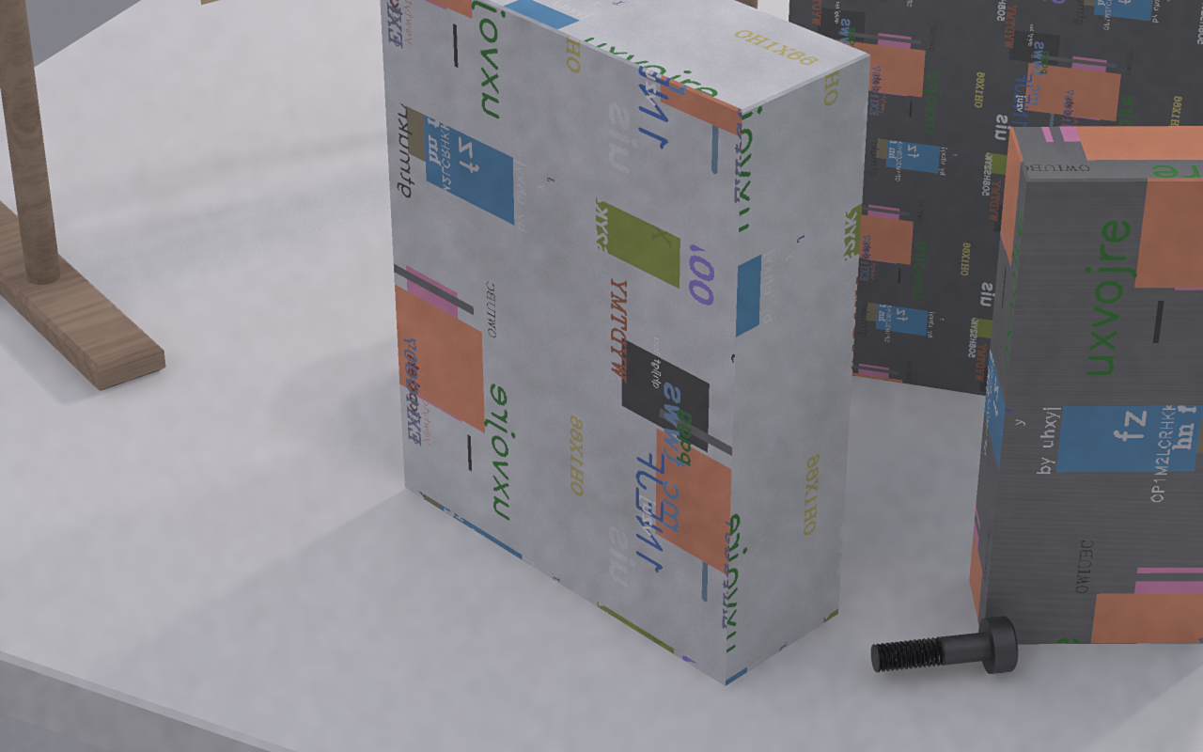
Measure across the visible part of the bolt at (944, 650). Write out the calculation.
True span ≈ 4.9 cm
Endpoints: (871, 659), (1016, 642)
Span in pixels = sqrt((1016 - 871)^2 + (659 - 642)^2) = 146 px
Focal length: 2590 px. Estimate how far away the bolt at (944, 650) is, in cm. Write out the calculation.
Depth = focal length * true span / span in pixels = 2590 * 4.9 / 146 = 86.9 cm
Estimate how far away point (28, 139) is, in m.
1.05
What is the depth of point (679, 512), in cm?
85.8
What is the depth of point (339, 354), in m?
1.06
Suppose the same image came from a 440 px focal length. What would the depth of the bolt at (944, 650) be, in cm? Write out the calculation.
Depth = focal length * true span / span in pixels = 440 * 4.9 / 146 = 14.8 cm
